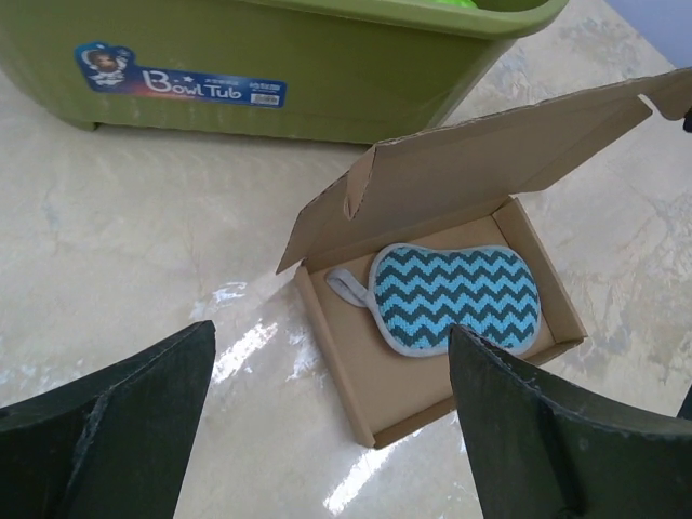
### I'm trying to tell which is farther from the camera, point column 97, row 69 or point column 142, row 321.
Point column 142, row 321.

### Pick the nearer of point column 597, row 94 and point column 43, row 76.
Point column 597, row 94.

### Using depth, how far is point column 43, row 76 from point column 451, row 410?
0.337 m.

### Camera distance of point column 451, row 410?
0.297 m.

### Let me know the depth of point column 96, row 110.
0.282 m.

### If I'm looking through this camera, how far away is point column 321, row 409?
0.298 m.

